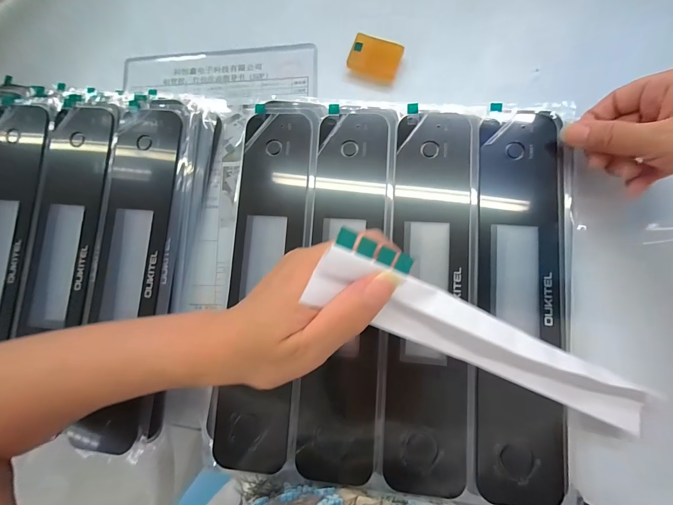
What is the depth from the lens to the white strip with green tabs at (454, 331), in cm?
19.7
